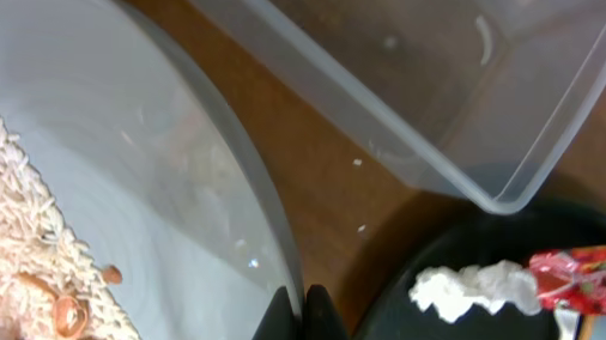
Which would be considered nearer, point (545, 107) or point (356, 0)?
point (545, 107)

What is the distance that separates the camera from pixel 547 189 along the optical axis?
34.5cm

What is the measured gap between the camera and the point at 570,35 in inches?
10.31

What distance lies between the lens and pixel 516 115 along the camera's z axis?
0.825 ft

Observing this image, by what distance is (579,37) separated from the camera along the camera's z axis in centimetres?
25.4

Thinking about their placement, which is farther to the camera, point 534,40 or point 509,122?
point 534,40

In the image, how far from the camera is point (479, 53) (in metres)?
0.32

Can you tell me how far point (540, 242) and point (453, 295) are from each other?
0.11m

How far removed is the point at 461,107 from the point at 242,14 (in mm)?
186

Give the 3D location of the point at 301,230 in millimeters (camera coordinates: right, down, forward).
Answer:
(-1, 44, 283)

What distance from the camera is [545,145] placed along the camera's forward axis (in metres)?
0.22

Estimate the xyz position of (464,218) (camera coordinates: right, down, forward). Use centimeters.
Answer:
(12.9, 3.9, 31.0)

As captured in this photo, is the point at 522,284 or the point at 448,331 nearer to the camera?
the point at 522,284

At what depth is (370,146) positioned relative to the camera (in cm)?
28.4

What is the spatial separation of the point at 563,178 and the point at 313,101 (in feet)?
0.81

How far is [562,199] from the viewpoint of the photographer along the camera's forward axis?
1.083 feet

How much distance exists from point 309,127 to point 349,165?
0.04 m
